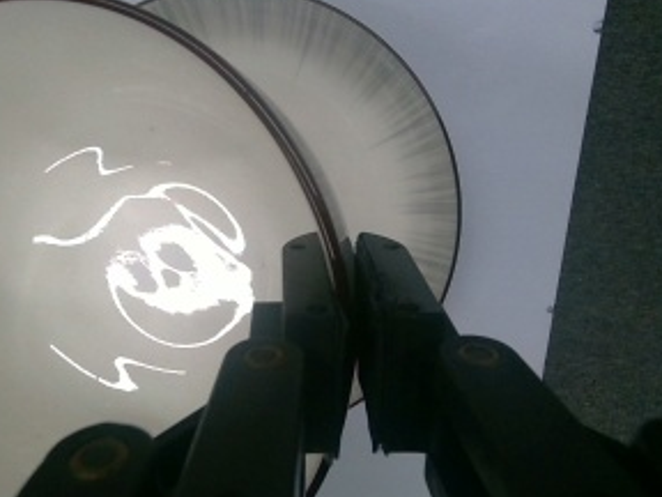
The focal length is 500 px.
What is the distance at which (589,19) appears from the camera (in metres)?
0.222

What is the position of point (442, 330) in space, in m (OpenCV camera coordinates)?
(0.017, 0.012, 0.076)

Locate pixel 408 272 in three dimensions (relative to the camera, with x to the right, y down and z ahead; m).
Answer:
(0.014, 0.004, 0.090)

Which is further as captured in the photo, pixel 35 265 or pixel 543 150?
pixel 543 150

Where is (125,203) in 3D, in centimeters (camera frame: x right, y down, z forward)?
(-6.1, -1.3, 14.3)

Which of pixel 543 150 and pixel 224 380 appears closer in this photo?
pixel 224 380

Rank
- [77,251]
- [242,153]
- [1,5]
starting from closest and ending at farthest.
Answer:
[1,5] < [242,153] < [77,251]

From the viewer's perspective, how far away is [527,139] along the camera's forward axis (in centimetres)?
22.8

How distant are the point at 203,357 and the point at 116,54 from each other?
93 mm

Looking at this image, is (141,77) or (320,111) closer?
(141,77)

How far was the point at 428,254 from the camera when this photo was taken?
0.208 m

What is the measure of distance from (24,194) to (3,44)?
4.9 cm

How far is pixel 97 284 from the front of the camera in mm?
154

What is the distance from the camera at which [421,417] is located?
7.8 cm

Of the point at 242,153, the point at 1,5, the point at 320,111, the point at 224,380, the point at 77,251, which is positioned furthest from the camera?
the point at 320,111

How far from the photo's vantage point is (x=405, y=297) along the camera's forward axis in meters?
0.080

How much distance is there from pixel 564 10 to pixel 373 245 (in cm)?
18.0

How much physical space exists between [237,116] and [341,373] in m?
0.067

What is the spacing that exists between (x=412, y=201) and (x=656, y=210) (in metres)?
0.853

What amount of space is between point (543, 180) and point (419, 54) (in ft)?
0.260

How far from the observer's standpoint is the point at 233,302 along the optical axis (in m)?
0.151

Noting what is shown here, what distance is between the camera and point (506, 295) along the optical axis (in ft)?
0.776

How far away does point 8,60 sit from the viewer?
0.109 meters
